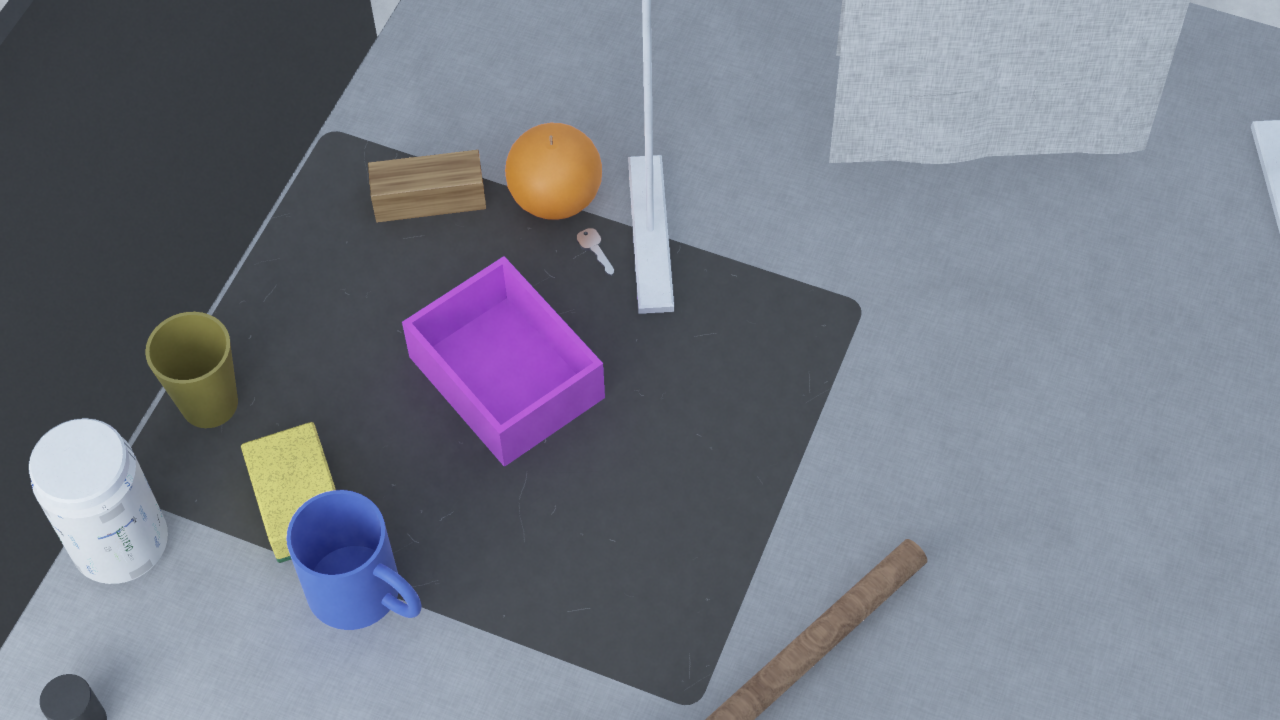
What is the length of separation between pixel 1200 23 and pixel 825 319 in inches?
19.07

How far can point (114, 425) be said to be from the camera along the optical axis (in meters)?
2.148

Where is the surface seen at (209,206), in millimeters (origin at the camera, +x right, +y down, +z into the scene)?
(-464, -166, 2194)

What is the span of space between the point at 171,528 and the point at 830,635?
0.531 meters

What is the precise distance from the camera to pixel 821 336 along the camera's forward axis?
67.34 inches

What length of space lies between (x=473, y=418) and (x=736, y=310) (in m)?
0.248

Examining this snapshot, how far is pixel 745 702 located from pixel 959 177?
0.541 meters

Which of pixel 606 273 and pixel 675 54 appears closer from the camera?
pixel 606 273

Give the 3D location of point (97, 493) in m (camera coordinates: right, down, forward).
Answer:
(-0.396, 0.098, 1.486)

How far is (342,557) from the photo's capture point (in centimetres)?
160.5

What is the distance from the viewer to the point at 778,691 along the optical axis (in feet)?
5.003

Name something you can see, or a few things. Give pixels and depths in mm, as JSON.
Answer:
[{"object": "cup", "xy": [192, 358], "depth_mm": 1666}, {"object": "mug", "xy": [342, 547], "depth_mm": 1609}]

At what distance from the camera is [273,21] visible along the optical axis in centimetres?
219.5

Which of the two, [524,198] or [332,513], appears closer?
[332,513]

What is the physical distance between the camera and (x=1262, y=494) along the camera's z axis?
64.06 inches

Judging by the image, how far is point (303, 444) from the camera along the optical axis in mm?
1617

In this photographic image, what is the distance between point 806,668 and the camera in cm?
153.6

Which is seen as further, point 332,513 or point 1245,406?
point 1245,406
